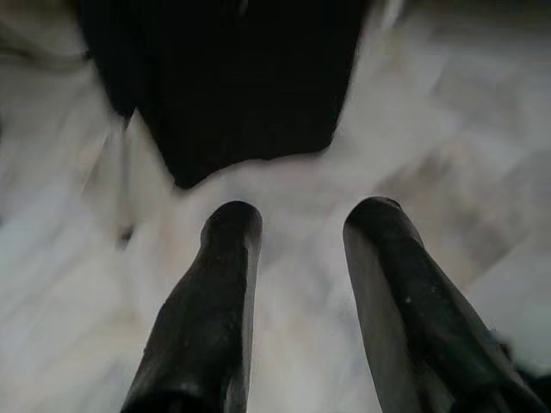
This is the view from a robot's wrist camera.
* **distance from camera to the point at (302,313):** 0.69 m
* **the point at (223,291) depth estimate:** 0.06 m
* **depth to the point at (425,149):** 0.91 m
* **the point at (425,149)–the point at (302,313) distance:** 0.54 m
* **sensor-to-point at (490,178) distance:** 0.87 m
